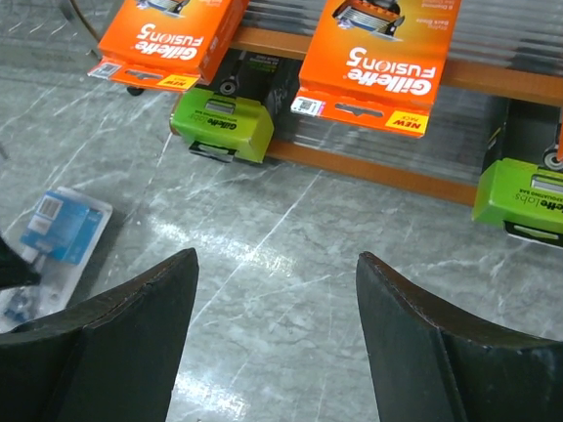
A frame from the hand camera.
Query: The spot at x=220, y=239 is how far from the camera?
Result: 0.458 m
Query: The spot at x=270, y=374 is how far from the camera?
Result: 0.403 m
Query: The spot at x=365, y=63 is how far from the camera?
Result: 0.282 m
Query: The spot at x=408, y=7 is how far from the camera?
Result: 0.288 m
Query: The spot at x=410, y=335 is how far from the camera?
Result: 0.082 m
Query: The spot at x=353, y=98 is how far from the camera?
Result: 0.282 m
